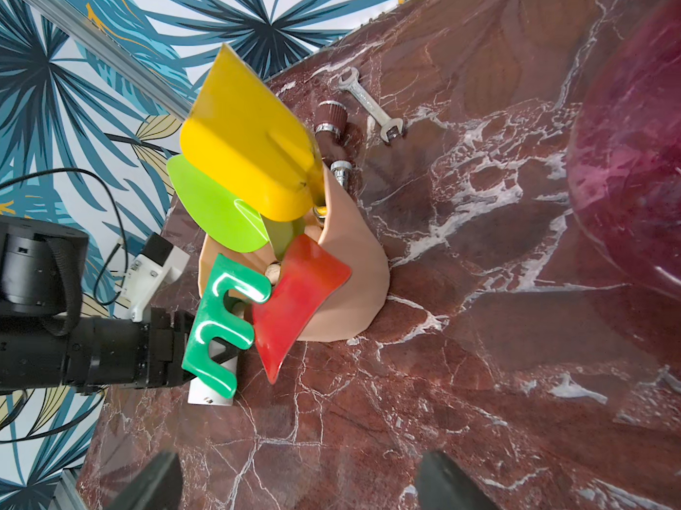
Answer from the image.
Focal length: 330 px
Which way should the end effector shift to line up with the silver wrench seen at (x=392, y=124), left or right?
Right.

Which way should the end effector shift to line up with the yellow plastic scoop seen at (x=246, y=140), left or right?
Left.

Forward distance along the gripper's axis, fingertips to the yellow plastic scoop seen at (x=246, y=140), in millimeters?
About 121 millimeters.

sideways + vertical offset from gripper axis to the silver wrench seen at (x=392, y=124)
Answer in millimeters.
Right: 97 millimeters, up: 71 millimeters.

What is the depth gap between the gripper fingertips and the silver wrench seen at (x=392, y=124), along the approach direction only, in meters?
About 0.319 meters.

